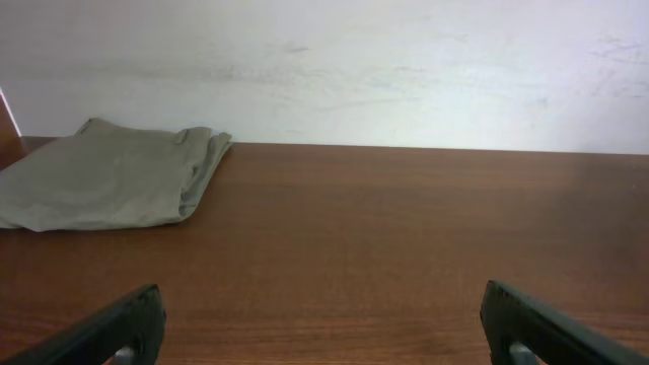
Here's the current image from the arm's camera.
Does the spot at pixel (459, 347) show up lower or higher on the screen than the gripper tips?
lower
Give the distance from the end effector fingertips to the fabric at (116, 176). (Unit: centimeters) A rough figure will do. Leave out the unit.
45
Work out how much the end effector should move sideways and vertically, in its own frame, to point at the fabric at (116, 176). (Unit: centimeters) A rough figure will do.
28 left, 11 down
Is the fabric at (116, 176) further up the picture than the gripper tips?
yes
